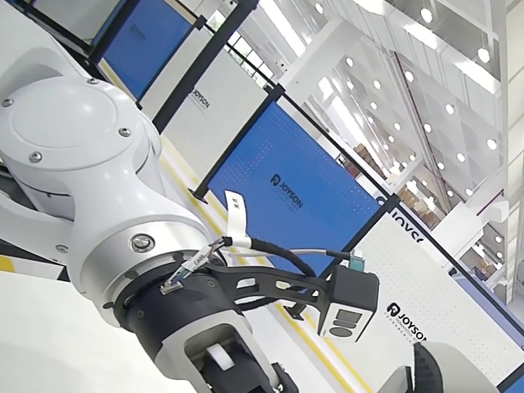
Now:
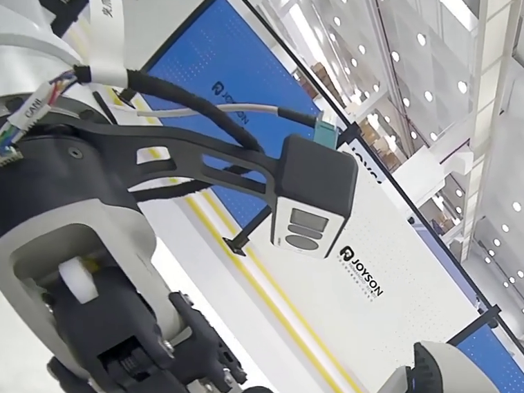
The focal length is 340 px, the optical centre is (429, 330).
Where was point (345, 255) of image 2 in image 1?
[392, 311]
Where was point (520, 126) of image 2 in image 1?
out of view
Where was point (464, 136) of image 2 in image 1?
[498, 187]
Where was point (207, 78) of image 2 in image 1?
[266, 172]
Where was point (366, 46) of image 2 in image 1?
[400, 123]
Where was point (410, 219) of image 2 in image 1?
[452, 271]
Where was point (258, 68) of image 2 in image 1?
[308, 158]
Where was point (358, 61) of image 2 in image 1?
[394, 137]
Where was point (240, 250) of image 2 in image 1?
[299, 315]
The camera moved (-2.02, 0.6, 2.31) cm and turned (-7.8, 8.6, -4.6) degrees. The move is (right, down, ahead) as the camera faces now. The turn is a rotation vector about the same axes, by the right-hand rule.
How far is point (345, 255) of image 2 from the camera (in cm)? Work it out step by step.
In image 1: (392, 311)
Lens distortion: small
Without the rotation = (392, 311) rotated by (7.8, -8.6, 4.6) degrees = (342, 257)
Parallax in x = 342 - 345 = -3 px, too small to triangulate
Estimated depth ≈ 151.6 cm
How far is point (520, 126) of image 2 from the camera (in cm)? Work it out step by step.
In image 1: out of view, so can't triangulate
Estimated depth ≈ 382.5 cm
